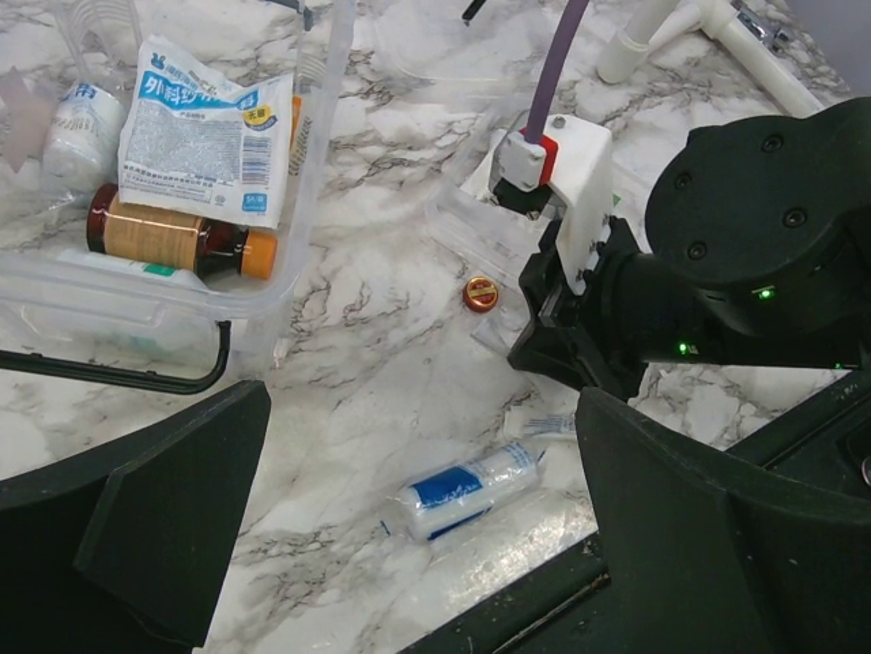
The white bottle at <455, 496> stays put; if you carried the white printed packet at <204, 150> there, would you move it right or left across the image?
right
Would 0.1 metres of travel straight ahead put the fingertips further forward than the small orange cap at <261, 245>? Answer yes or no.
No.
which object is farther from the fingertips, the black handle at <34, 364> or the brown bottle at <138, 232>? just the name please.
brown bottle
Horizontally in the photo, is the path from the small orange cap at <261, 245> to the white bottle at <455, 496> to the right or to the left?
right
